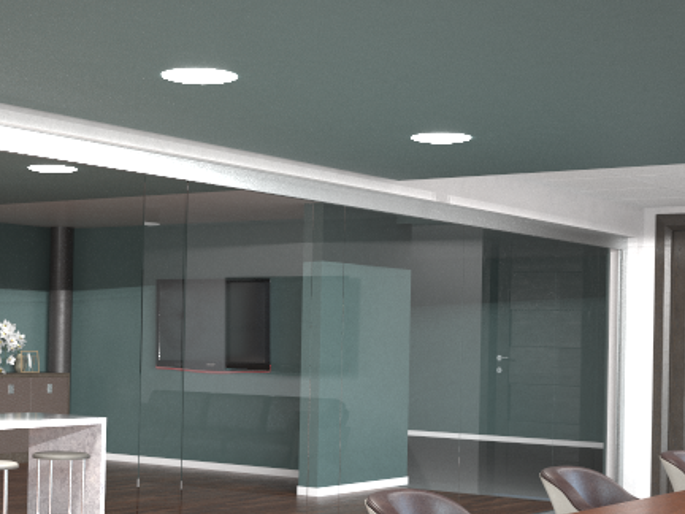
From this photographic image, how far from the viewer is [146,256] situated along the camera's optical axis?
19.7 feet

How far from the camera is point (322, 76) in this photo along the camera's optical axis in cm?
459

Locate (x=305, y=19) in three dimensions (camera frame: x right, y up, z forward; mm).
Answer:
(-101, 630, 3783)

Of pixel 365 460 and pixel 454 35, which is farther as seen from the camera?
pixel 365 460

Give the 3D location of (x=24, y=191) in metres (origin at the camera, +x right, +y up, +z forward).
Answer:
(-1.90, 0.39, 8.31)

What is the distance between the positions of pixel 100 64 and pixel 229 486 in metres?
2.64

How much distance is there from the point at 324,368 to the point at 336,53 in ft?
10.3

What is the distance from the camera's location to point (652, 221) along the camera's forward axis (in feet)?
34.1

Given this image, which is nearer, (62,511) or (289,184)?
(289,184)

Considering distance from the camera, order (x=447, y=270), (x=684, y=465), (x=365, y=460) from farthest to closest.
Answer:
1. (x=447, y=270)
2. (x=365, y=460)
3. (x=684, y=465)

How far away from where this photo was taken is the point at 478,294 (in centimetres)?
849

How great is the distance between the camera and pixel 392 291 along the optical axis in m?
7.68

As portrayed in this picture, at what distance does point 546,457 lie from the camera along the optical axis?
925 cm

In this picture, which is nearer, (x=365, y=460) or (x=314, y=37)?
(x=314, y=37)

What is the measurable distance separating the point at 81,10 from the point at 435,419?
4790mm

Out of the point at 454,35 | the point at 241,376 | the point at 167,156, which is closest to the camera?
the point at 454,35

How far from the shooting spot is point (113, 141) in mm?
5710

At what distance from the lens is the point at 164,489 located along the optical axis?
20.0 feet

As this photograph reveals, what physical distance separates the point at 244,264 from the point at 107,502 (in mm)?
3866

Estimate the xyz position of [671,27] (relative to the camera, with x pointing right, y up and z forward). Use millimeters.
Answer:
(873, 608, 3848)

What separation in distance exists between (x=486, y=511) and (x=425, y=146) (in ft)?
10.3

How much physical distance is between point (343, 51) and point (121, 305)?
9335mm

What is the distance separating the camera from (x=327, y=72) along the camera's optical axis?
4.51m
